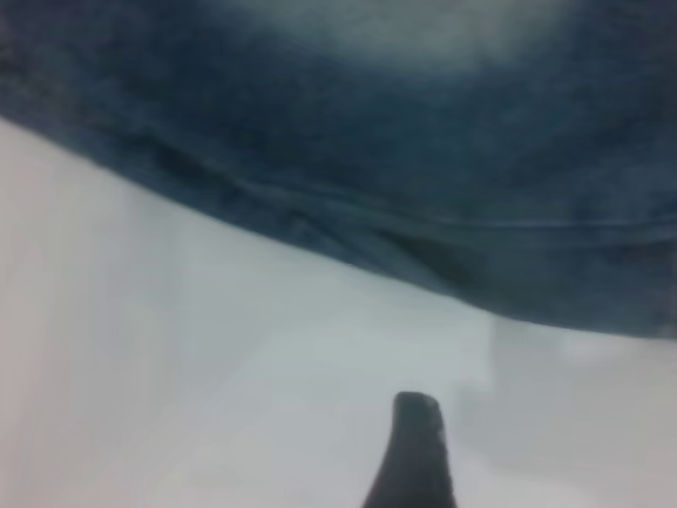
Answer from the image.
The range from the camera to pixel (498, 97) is 29.2 centimetres.
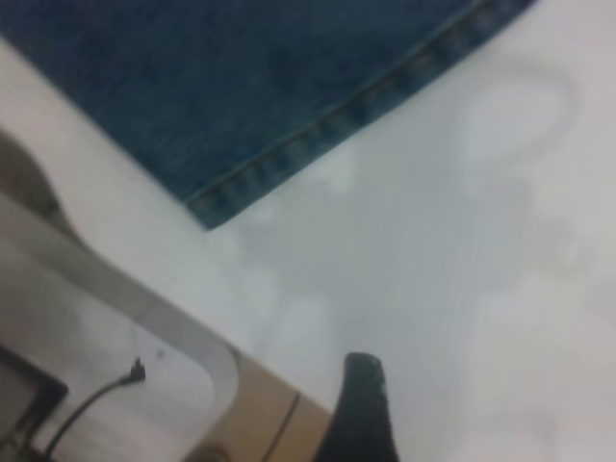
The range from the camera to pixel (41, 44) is 25.5 centimetres.
